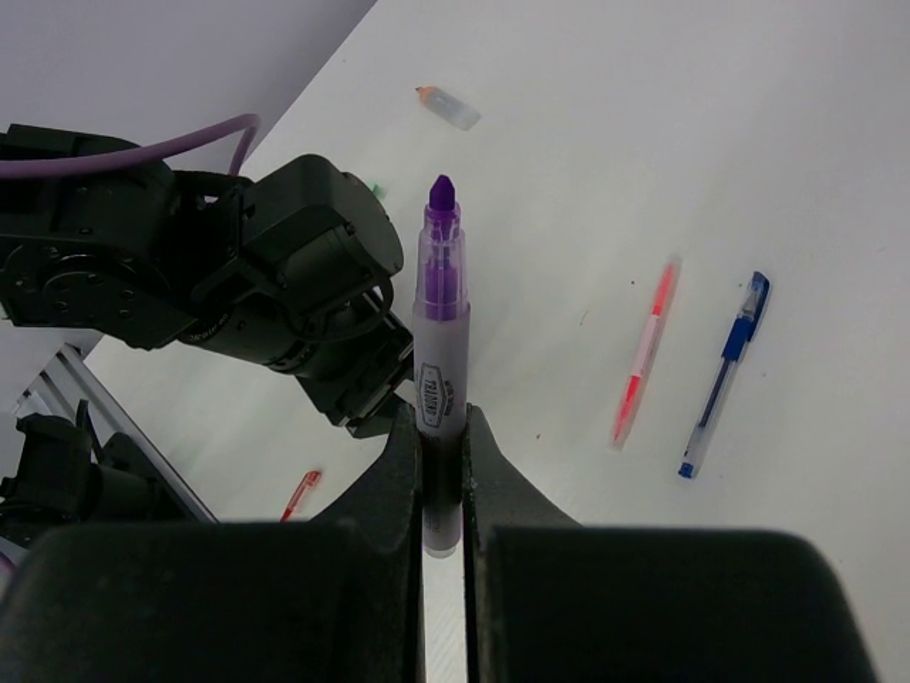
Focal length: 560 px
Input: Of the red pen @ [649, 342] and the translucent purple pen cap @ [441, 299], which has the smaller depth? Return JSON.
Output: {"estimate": "translucent purple pen cap"}
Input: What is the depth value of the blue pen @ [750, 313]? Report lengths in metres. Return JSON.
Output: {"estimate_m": 0.370}
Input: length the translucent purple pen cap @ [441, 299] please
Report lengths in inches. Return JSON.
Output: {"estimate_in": 1.0}
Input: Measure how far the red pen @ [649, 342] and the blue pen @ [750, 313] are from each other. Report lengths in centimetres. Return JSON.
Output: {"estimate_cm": 6.7}
